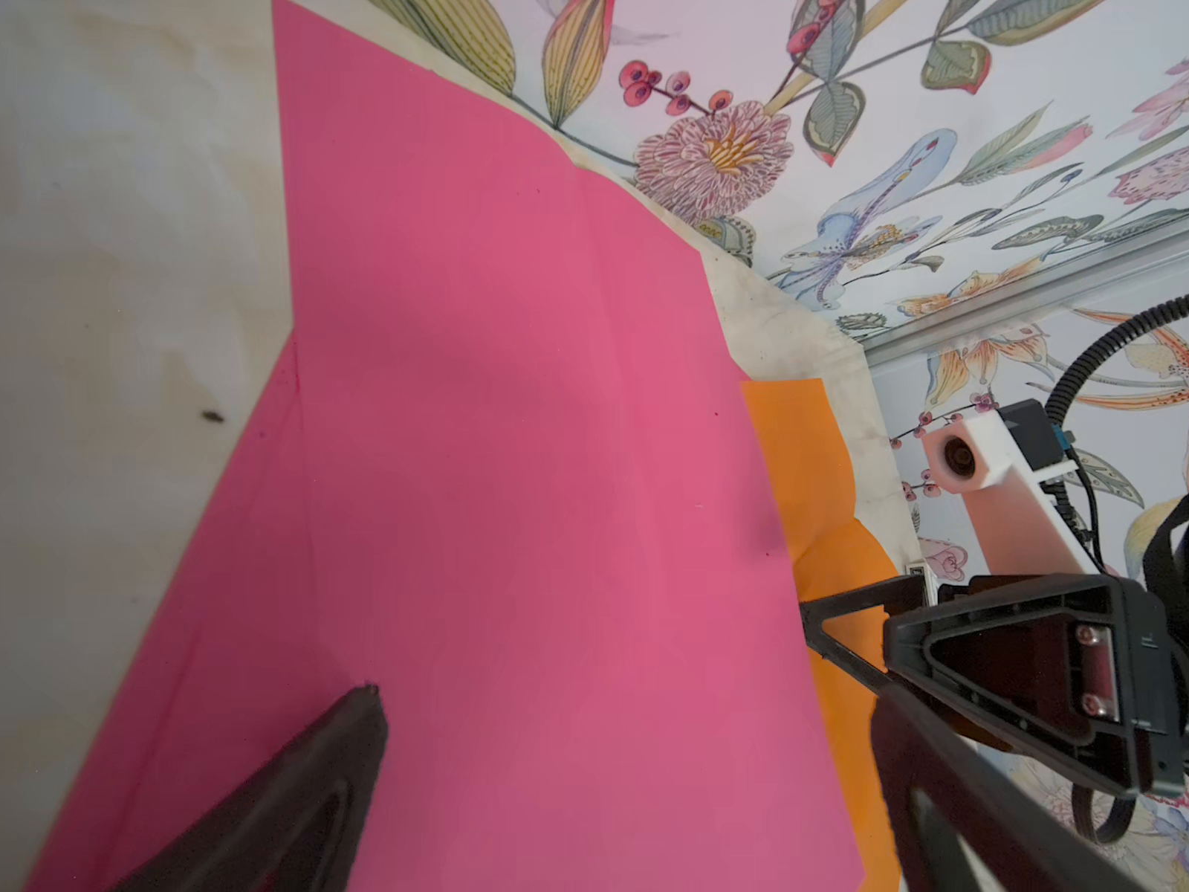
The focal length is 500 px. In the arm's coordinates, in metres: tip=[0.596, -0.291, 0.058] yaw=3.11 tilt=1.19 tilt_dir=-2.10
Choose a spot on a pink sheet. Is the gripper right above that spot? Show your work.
Pink sheet: pixel (489, 528)
Where the gripper would land: (508, 718)
Offset right in the image ≈ -0.012 m
Offset up in the image ≈ 0.040 m
Image right, in the arm's axes = (cos(yaw), sin(yaw)) = (cos(3.11), sin(3.11)) = (-1.000, 0.032)
Image up, in the arm's axes = (-sin(yaw), cos(yaw)) = (-0.032, -1.000)
Move = offset right * image right + offset up * image up = -0.012 * (-1.000, 0.032) + 0.040 * (-0.032, -1.000) = (0.011, -0.040) m
Goal = tip + move = (0.596, -0.291) + (0.011, -0.040) = (0.607, -0.331) m
Distance to move = sqrt(0.011^2 + (-0.040)^2) = 0.041 m
Lined up (within 0.02 m)? 0.041 >= 0.02, so no
